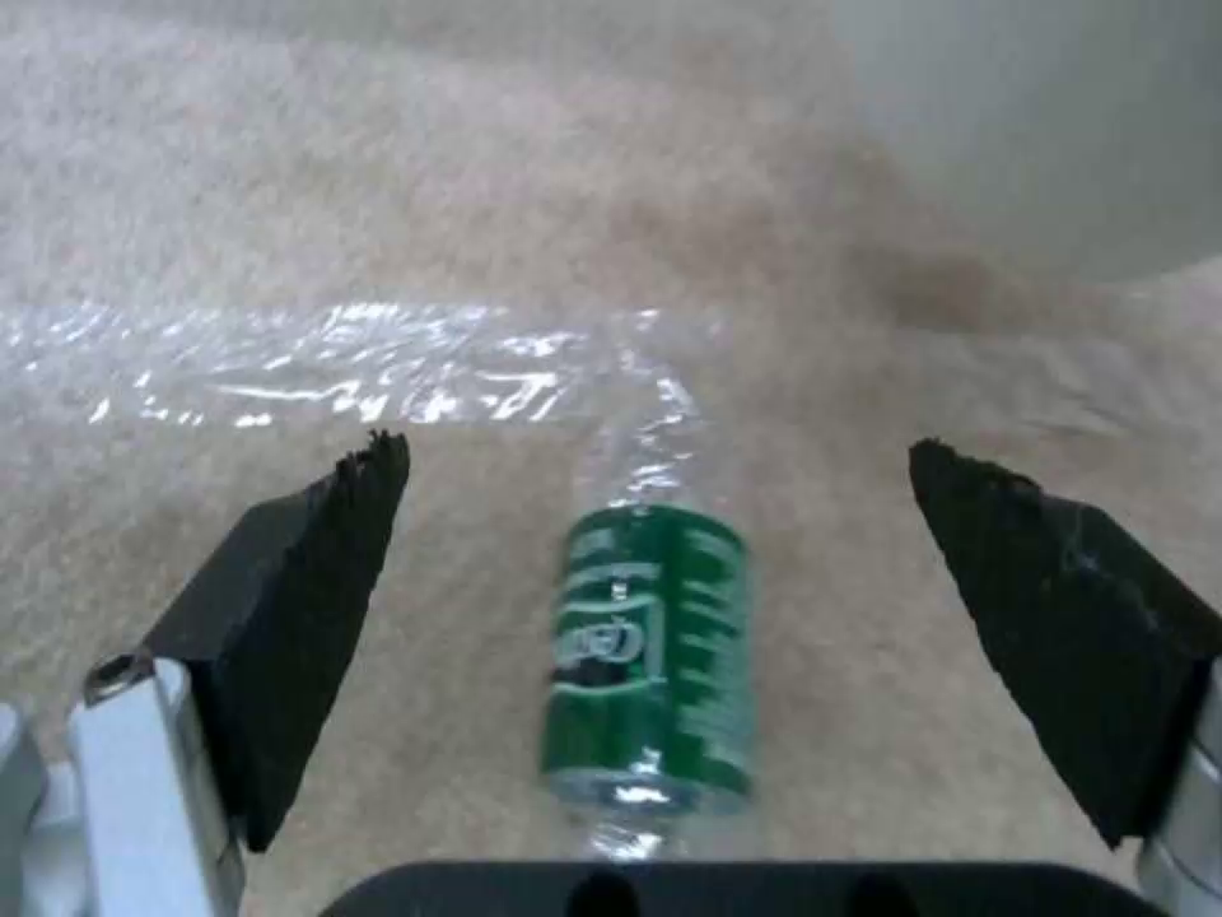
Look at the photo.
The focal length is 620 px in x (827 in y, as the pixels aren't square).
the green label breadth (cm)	5.4
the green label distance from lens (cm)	16.1
